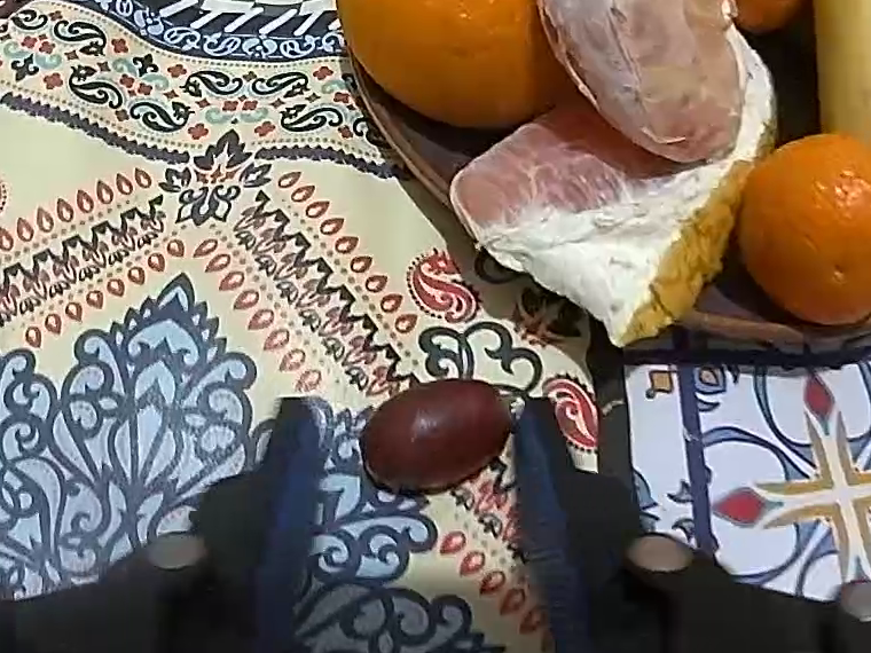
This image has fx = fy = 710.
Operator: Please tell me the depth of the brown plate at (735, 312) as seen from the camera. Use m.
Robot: Depth: 0.129 m.
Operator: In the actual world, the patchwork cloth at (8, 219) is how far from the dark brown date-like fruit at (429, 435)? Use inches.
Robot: It's about 4.0 in.
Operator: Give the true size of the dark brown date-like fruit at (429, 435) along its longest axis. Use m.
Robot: Around 0.027 m, longest side.
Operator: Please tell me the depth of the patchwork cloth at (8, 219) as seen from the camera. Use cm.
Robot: Approximately 13.7 cm.
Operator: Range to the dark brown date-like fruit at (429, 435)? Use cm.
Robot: It's roughly 11.8 cm from the lens.
